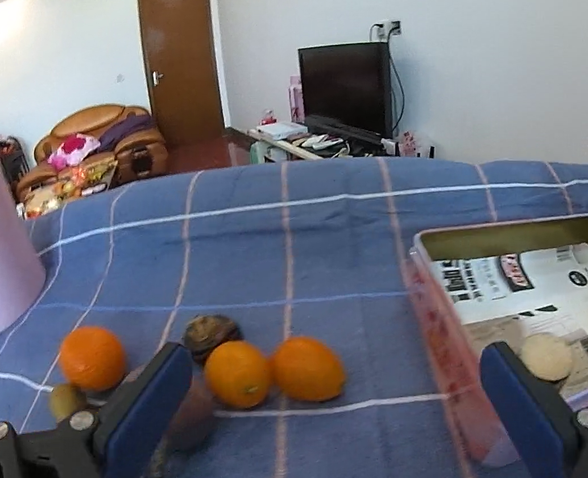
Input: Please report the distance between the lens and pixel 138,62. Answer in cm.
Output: Depth: 340.4 cm.
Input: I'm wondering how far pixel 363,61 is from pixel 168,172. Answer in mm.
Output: Straight line: 2383 mm.
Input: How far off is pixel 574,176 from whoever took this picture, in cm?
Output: Roughly 26.6 cm from the viewpoint.
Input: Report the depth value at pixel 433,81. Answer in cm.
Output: Estimated at 128.5 cm.
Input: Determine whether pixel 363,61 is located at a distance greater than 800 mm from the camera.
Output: yes
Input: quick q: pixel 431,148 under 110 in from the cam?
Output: yes
